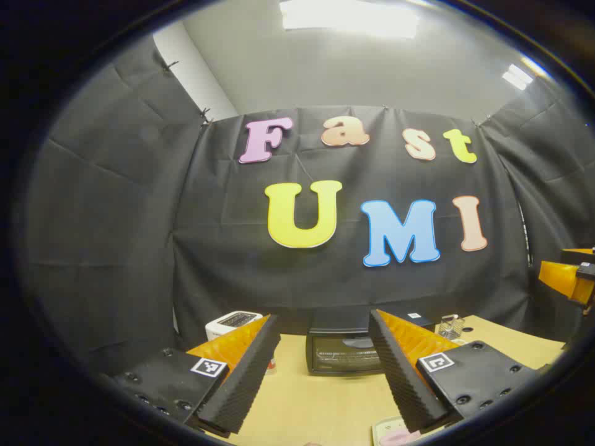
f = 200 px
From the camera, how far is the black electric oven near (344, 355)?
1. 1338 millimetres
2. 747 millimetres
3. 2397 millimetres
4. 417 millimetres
4.
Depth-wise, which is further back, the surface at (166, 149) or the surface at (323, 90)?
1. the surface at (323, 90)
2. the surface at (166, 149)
1.
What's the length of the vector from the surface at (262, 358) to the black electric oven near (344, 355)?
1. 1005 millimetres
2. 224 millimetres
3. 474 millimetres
3.
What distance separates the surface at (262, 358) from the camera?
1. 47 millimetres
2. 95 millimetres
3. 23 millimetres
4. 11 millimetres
2.
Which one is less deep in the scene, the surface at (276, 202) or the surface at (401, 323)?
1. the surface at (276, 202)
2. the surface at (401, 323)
2.
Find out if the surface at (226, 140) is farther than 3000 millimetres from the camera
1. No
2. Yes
1.
